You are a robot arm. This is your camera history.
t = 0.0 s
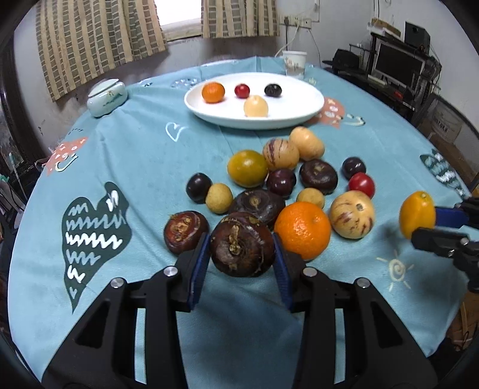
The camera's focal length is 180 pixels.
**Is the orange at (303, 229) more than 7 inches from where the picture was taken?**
Nope

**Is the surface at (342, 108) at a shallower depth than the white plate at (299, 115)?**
Nope

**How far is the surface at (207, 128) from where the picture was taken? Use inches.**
10.5

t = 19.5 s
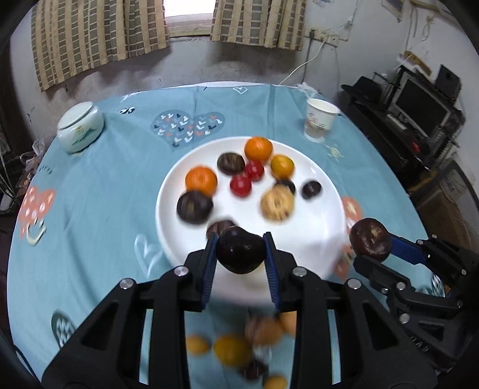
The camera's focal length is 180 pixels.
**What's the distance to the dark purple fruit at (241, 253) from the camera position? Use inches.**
4.1

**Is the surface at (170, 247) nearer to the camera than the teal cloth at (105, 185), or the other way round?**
surface at (170, 247)

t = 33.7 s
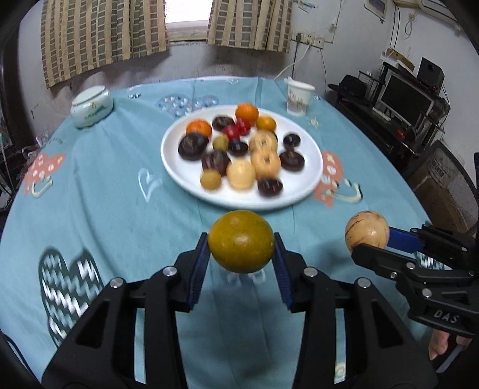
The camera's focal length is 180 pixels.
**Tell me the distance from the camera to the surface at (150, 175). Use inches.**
9.8

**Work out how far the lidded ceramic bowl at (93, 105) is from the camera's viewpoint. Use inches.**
12.4

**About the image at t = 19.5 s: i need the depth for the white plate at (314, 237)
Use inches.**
9.2

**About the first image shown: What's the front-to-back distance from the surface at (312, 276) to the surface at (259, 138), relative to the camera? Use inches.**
6.9

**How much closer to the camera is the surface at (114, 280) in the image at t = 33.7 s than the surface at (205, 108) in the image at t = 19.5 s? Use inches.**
13.6

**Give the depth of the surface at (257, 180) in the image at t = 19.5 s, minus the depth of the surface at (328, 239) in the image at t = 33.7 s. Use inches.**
2.5

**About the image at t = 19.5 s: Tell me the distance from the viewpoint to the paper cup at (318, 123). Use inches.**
13.2

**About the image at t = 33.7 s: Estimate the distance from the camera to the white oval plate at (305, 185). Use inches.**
9.6

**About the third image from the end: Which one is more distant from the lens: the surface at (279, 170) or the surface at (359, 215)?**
surface at (279, 170)

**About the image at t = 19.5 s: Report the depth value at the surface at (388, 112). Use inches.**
31.4

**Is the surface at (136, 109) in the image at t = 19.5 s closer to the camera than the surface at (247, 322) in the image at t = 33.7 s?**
Nope

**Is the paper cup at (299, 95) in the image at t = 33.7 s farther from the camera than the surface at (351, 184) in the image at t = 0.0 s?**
Yep

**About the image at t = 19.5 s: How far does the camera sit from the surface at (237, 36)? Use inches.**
25.2

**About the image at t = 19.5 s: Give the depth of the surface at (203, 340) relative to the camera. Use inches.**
5.7

